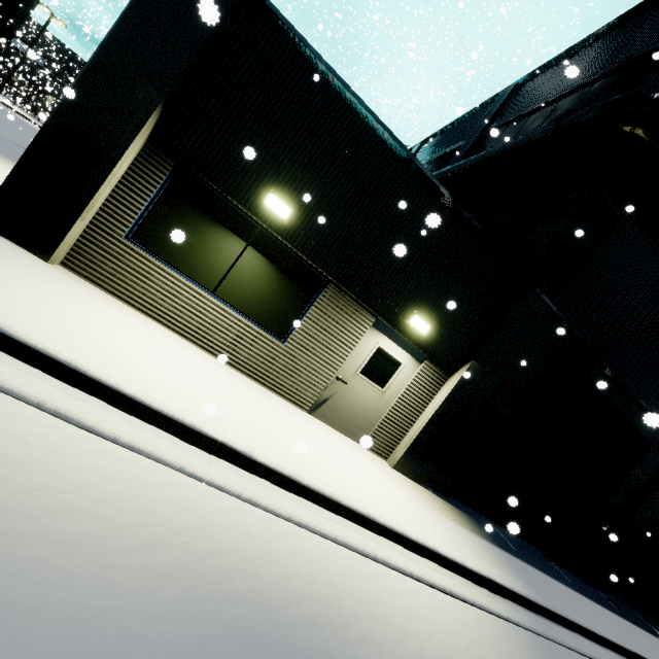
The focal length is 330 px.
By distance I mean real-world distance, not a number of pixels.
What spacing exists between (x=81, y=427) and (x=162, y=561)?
136 centimetres

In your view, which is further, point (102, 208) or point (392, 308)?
point (392, 308)

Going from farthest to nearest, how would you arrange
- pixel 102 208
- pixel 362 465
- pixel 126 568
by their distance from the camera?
pixel 362 465 → pixel 102 208 → pixel 126 568

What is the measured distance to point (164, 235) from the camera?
5359 millimetres

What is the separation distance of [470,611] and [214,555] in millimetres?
3931

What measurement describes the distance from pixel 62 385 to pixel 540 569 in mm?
10113

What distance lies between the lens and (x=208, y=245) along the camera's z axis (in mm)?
5559

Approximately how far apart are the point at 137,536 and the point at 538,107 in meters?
16.1

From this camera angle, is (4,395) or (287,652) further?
(4,395)

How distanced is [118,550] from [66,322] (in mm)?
2627

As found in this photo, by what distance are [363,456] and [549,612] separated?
4.07 m

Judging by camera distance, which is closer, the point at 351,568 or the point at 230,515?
the point at 230,515

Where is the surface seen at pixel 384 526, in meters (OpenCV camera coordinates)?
(0.74, 2.65, 4.43)

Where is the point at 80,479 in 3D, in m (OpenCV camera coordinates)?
(-1.83, 1.10, 2.42)

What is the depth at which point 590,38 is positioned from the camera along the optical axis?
11.3m

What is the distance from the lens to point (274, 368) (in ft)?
20.3

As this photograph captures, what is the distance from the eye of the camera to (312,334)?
6.22 metres

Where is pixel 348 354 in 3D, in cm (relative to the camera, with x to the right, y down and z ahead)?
(38, 50, 650)

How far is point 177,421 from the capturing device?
343cm

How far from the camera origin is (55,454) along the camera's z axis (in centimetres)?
246

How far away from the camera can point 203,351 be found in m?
5.78

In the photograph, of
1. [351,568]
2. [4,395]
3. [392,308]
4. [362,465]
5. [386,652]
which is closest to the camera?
[4,395]

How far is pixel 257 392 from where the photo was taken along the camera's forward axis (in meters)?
5.74
